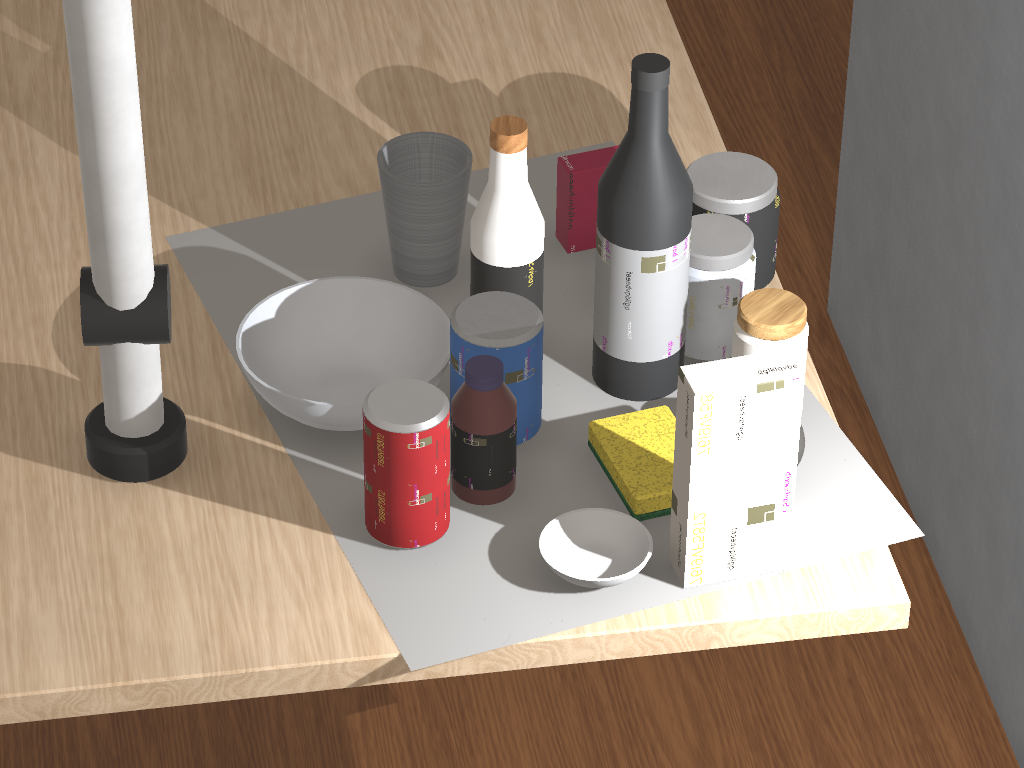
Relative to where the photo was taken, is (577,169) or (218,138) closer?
(577,169)

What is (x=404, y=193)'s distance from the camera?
272.4 cm

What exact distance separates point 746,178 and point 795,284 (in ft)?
4.50

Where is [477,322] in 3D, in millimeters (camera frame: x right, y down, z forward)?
(-27, -49, 2564)

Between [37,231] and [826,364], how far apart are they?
138.3 cm

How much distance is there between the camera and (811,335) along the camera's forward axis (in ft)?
13.20

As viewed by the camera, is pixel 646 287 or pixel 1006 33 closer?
pixel 646 287

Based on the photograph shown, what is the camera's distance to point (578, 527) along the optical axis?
2514 mm

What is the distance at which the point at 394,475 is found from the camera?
8.082ft

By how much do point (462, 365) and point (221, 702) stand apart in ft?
3.32

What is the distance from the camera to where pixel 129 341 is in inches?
98.57

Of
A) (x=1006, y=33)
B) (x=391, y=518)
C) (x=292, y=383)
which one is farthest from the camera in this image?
(x=1006, y=33)

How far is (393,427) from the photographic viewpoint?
2439 millimetres

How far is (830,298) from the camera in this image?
4.04 metres

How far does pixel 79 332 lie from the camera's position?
2734mm

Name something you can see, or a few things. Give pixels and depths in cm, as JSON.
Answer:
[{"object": "bottle", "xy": [483, 434], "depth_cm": 251.3}, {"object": "sponge", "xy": [638, 458], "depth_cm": 256.6}]

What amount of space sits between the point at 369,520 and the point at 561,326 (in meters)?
0.32

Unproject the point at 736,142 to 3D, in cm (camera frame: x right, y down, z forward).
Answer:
(30.2, -32.5, 437.3)
